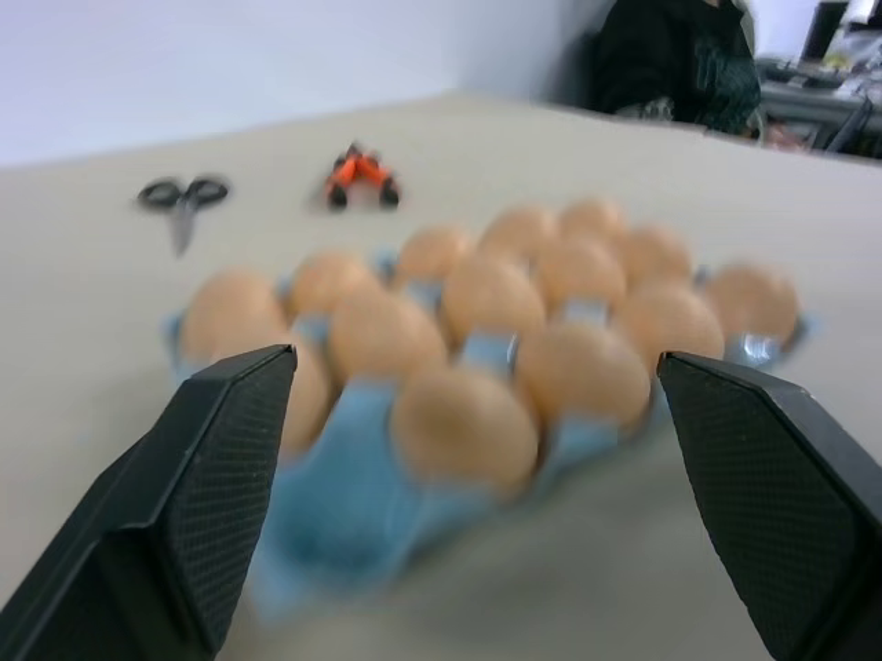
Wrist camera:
width across the tan egg at [460, 426] = 4.3 cm
point-to-point distance the tan egg at [460, 426]–the light blue egg carton at [347, 522] = 3.9 cm
camera range to the tan egg at [460, 426] = 15.0 cm
